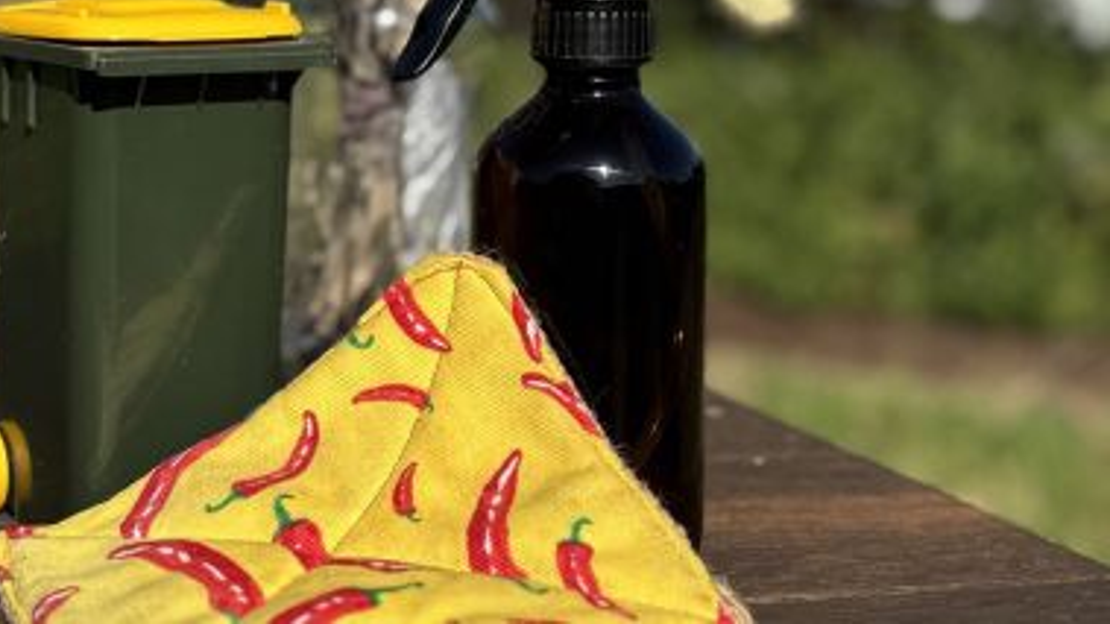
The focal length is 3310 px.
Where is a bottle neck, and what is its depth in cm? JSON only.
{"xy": [590, 80], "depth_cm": 89.2}
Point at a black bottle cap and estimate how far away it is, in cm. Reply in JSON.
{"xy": [593, 30], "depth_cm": 88.8}
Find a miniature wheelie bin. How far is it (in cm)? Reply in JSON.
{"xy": [130, 235], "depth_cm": 92.0}
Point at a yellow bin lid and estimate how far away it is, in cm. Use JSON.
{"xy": [139, 19], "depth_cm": 91.3}
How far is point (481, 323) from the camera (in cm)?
88.5
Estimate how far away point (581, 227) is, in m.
0.884
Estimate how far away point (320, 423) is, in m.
0.897
